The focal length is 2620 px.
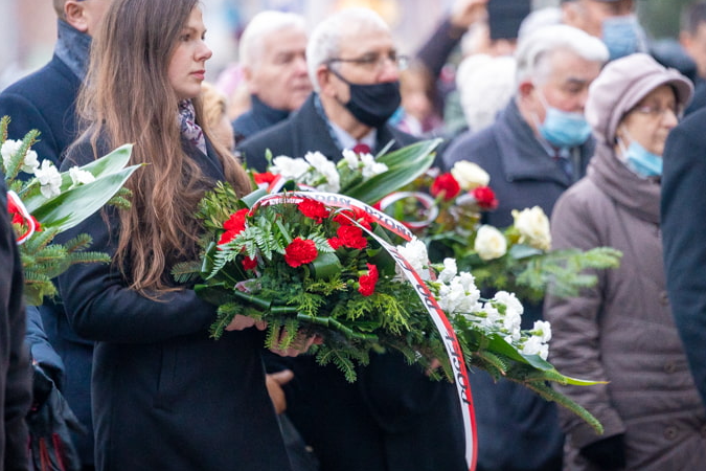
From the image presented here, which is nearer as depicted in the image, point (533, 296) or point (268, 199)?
point (268, 199)

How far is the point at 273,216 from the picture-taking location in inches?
318

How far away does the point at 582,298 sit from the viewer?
1088 centimetres

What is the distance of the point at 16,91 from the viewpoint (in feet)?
31.3

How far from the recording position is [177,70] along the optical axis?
27.9 ft

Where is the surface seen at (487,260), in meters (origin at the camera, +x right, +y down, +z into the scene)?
(0.53, 0.10, 10.32)

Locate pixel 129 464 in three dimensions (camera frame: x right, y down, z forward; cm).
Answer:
(-67, 69, 792)

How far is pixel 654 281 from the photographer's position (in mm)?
11005

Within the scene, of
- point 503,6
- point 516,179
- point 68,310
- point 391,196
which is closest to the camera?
point 68,310

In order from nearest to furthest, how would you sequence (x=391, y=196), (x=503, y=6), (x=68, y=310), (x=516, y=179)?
1. (x=68, y=310)
2. (x=391, y=196)
3. (x=516, y=179)
4. (x=503, y=6)

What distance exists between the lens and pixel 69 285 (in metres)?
7.95

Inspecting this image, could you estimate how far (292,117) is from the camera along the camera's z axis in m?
11.7

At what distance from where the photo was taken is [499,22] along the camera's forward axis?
17.6m

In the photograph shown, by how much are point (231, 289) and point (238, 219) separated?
22 cm

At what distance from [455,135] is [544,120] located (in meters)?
3.97

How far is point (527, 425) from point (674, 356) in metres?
0.98

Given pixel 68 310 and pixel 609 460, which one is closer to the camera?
pixel 68 310

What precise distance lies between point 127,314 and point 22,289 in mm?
1339

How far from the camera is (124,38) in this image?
8.47m

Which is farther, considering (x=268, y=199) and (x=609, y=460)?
(x=609, y=460)

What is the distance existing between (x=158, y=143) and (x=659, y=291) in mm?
3367

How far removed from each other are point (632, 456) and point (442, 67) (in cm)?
968

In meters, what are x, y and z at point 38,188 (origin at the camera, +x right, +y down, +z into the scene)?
(-0.92, -0.14, 7.68)
